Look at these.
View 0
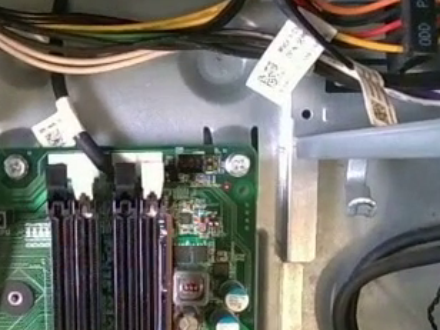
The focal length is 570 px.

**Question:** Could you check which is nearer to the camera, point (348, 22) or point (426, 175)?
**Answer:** Point (348, 22).

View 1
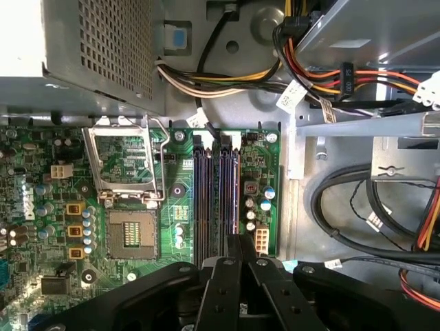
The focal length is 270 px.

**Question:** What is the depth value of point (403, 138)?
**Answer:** 17.1 centimetres.

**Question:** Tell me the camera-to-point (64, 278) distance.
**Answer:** 22.6 centimetres.

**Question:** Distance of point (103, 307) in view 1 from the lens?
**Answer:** 8.4 centimetres.

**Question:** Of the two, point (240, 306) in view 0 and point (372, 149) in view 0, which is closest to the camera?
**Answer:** Point (372, 149) in view 0.

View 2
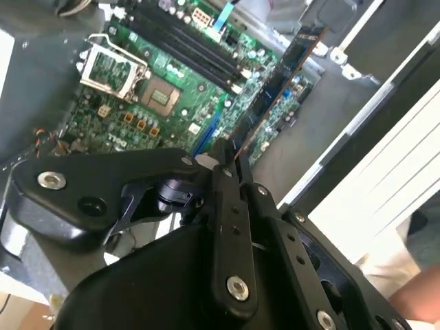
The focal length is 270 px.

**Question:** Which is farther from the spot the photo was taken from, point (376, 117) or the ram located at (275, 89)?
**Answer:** Point (376, 117).

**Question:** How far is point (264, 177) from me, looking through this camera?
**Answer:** 35.0 centimetres.

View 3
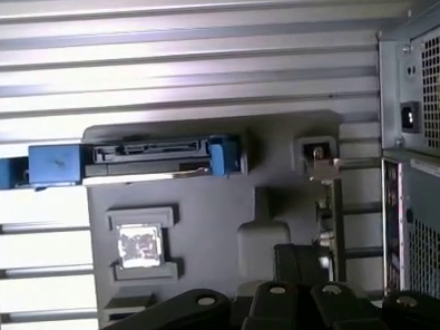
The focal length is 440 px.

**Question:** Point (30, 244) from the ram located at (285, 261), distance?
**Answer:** 31.7 centimetres.

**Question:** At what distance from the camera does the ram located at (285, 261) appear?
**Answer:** 15.1 centimetres.

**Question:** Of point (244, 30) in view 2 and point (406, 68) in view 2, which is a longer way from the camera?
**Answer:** Point (244, 30) in view 2.

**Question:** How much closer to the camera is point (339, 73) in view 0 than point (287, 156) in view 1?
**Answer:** 3.5 centimetres.

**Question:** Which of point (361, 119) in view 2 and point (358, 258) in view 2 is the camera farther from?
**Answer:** Point (358, 258) in view 2.

